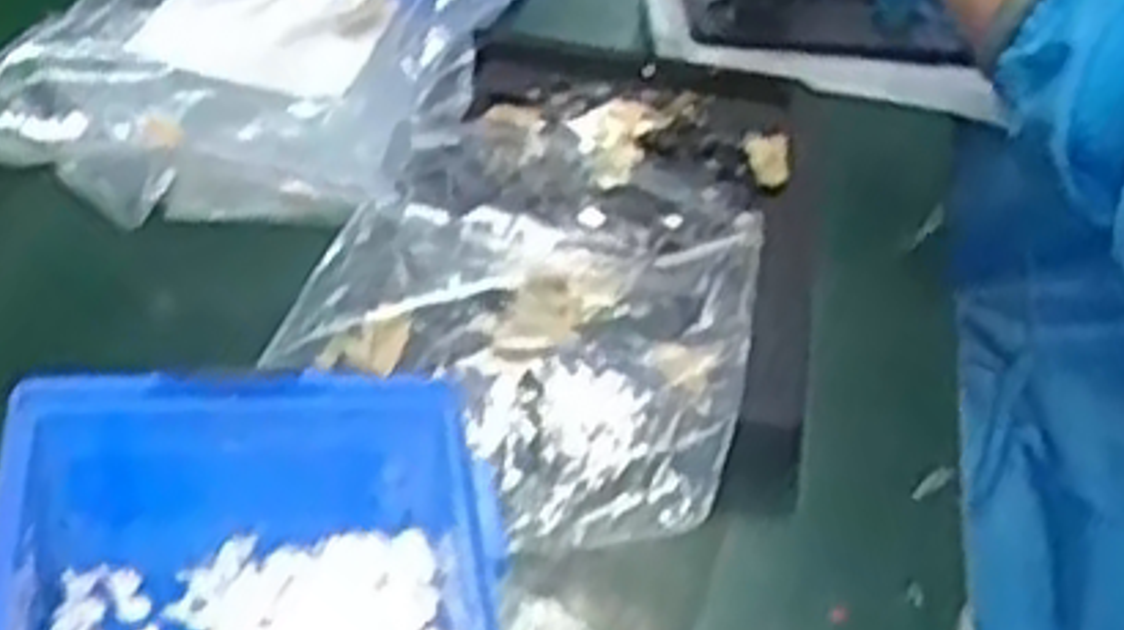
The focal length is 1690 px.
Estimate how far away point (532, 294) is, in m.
0.609
